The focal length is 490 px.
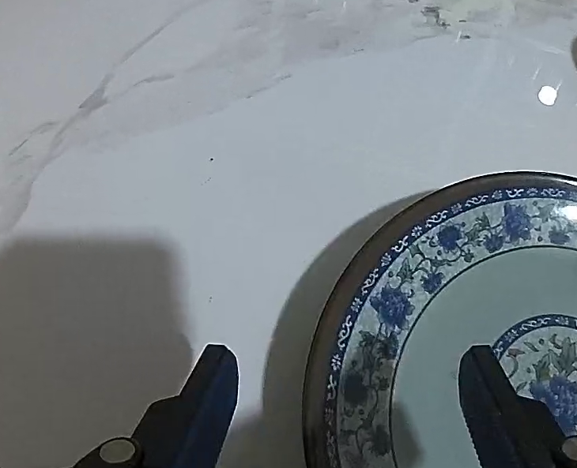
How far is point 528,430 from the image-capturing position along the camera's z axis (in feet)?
0.25

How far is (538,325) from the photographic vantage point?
167 mm

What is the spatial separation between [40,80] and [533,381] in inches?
12.05

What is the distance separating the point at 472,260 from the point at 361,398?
0.232ft

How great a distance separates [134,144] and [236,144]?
0.05 metres

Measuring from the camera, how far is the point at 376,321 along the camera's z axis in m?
0.16

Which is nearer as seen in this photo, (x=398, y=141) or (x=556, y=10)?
(x=398, y=141)

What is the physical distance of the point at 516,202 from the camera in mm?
183

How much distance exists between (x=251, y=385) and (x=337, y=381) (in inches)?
1.55

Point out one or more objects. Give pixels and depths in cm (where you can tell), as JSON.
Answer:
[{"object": "white marble table", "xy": [193, 137], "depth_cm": 23.4}, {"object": "large blue-and-white floral plate", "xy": [533, 390]}]

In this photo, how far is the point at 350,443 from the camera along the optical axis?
13.7 cm

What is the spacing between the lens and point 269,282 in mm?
193

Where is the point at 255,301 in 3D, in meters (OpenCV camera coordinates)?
(-0.013, 0.026, 0.188)

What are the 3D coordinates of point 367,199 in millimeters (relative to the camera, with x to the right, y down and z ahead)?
(35, -15, 214)

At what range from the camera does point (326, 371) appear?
0.14 meters

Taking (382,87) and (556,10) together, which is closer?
(382,87)

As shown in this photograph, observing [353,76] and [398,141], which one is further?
[353,76]

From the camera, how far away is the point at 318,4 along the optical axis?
29.9cm
